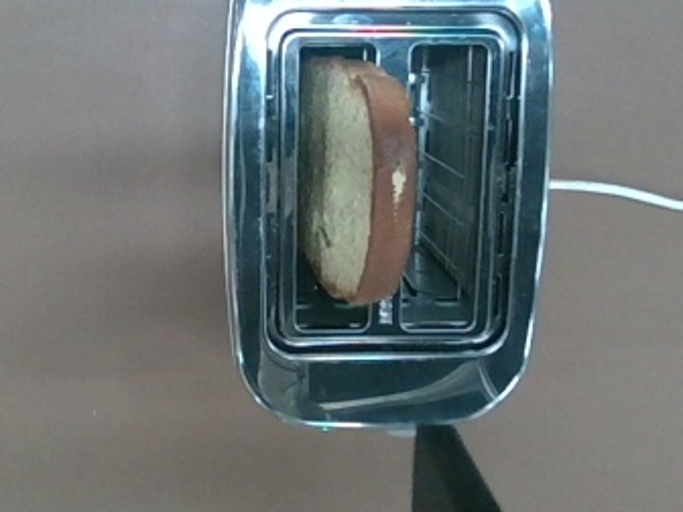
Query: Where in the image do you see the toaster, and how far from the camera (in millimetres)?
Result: (452, 173), 411 mm
